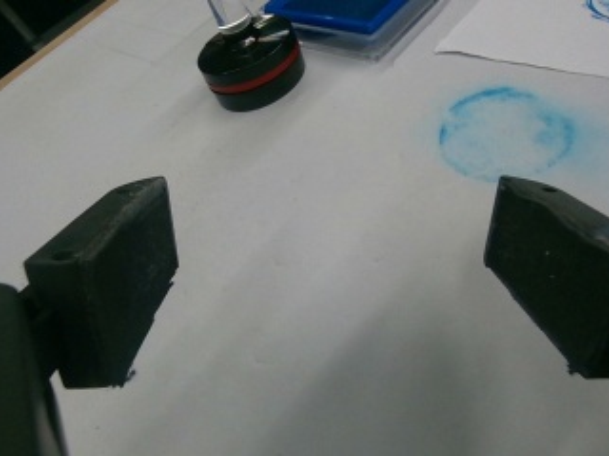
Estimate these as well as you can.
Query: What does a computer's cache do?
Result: It keeps frequently used data close at hand so it can be accessed faster.
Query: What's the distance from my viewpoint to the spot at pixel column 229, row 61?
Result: 7.9 inches
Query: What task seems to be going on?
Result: The robot seems to be doing a stamping task with ink and paper.
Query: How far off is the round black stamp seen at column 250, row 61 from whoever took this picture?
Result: 7.7 inches
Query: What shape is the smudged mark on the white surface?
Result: It is roughly a ring, like an uneven circle.
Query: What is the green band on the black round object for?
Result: The band around the black round object is red, not green, and its purpose isn't clear from the photo.
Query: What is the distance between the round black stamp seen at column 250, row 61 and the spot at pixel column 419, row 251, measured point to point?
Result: 4.9 inches
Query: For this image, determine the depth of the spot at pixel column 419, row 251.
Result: 5.4 inches
